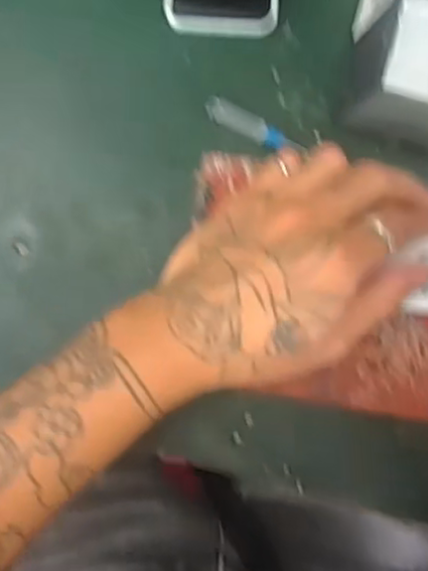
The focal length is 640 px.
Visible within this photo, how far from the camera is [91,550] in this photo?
52.7 centimetres

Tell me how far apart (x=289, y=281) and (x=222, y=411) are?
0.129 meters

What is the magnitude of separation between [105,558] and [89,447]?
0.243 m

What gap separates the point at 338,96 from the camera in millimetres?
423

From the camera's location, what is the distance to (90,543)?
1.751ft

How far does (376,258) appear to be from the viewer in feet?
1.072

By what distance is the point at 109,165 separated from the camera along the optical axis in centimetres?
41.4

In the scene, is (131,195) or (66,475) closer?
(66,475)

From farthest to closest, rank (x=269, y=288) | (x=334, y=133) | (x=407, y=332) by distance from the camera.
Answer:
(x=334, y=133) → (x=407, y=332) → (x=269, y=288)

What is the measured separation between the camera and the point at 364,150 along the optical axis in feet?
1.412

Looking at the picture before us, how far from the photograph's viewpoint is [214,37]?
1.352ft

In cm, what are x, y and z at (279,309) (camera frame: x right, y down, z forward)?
(2.9, 0.9, 31.1)

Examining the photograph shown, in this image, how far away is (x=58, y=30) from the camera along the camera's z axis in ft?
1.329

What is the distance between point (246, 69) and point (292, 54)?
3.3 cm

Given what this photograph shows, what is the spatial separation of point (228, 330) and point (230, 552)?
29.8 cm

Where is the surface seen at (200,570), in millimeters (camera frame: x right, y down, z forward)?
(-14, 204, 514)

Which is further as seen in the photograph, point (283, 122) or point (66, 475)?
point (283, 122)

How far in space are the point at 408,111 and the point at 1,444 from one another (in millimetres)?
295

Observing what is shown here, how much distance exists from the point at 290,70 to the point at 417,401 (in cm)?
21.5

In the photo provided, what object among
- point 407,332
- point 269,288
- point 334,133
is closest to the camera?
point 269,288

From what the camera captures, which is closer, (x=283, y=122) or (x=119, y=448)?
(x=119, y=448)

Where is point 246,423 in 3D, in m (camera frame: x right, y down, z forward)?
(0.017, 0.080, 0.411)

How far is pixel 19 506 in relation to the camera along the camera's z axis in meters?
0.313
